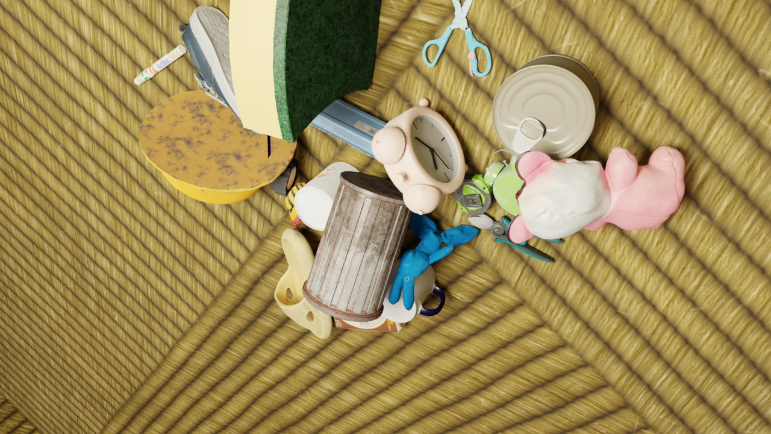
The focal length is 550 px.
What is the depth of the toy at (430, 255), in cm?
87.6
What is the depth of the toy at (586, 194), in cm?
71.1
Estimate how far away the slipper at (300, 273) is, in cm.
105.5
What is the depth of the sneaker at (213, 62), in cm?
90.9
